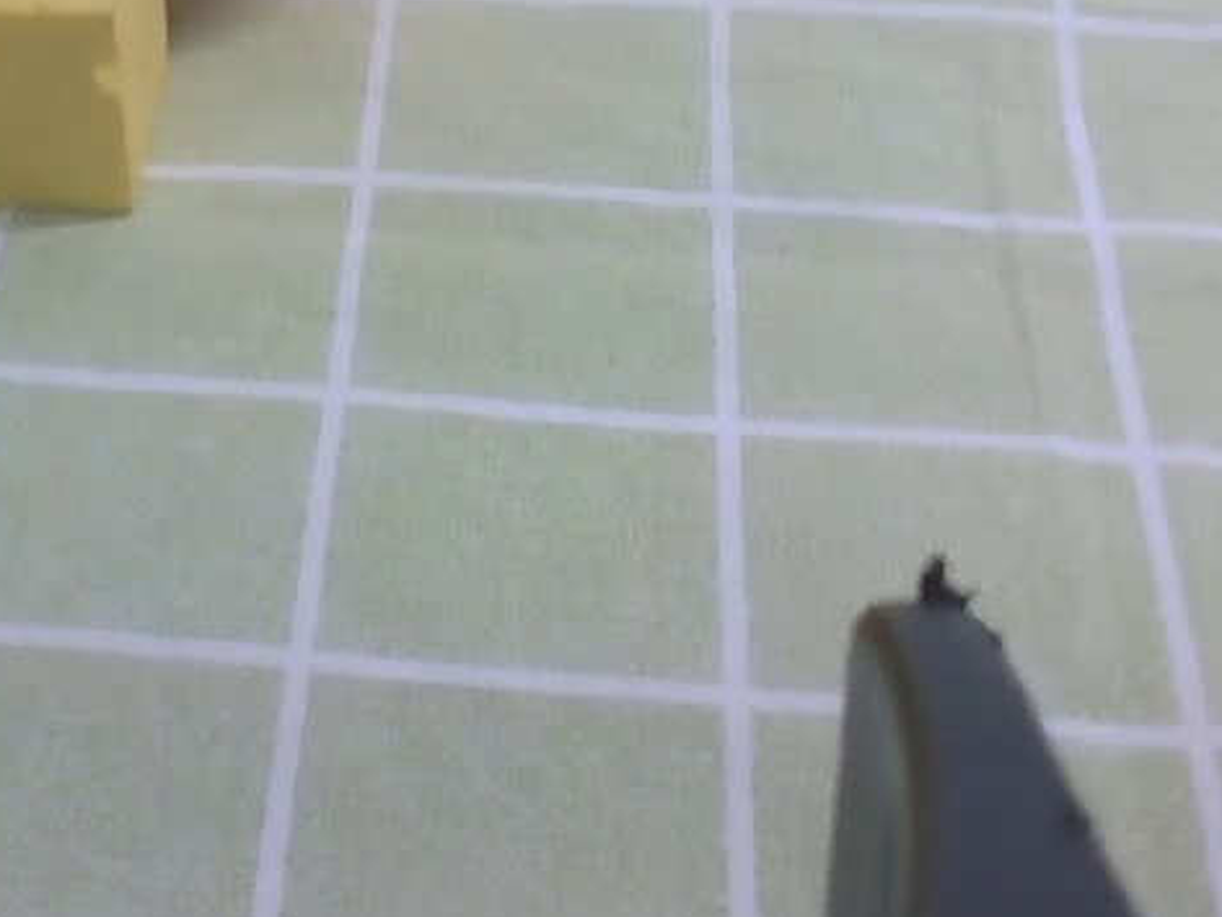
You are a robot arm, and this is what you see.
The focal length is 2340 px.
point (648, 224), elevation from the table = 0.0 cm
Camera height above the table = 21.0 cm
